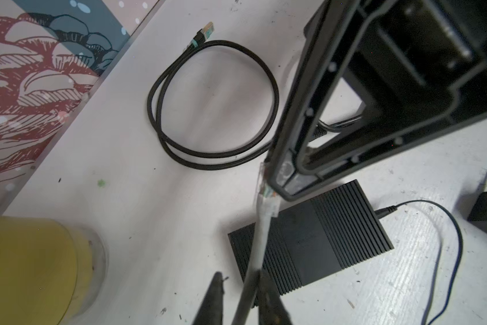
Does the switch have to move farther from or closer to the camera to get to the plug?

closer

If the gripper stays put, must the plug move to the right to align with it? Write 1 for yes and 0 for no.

0

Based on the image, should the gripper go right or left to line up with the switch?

right

